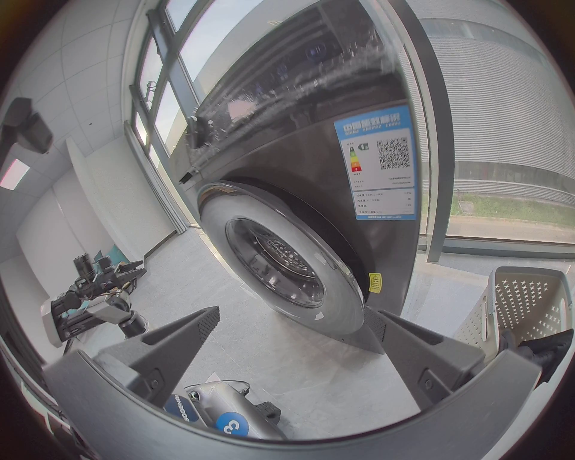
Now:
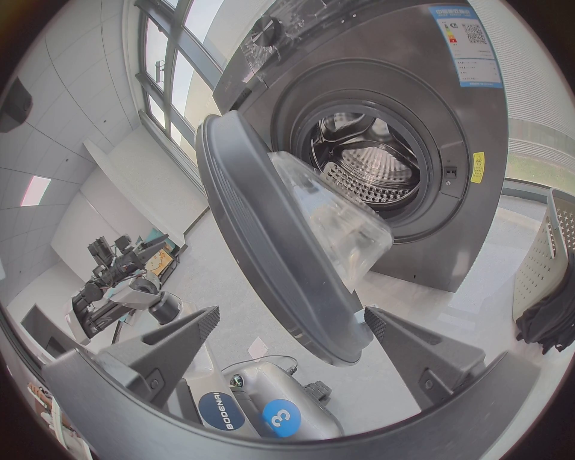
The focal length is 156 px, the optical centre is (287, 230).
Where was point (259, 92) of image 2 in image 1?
[197, 180]
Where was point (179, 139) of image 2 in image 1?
[156, 162]
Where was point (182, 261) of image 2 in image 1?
[139, 286]
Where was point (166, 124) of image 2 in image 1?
[146, 143]
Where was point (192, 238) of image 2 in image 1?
[152, 262]
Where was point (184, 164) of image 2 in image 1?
[156, 187]
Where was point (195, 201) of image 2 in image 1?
[160, 225]
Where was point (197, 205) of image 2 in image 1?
[162, 230]
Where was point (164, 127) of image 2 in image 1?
[145, 144]
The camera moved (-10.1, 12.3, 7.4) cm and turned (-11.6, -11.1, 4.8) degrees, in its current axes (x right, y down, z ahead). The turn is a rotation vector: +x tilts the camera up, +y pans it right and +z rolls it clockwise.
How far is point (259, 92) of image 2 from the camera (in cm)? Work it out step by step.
In image 1: (197, 180)
Lens distortion: too large to triangulate
Depth by eye ~ 26.4 cm
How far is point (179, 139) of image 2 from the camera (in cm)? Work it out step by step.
In image 1: (156, 162)
Lens distortion: too large to triangulate
Depth by eye ~ 244.6 cm
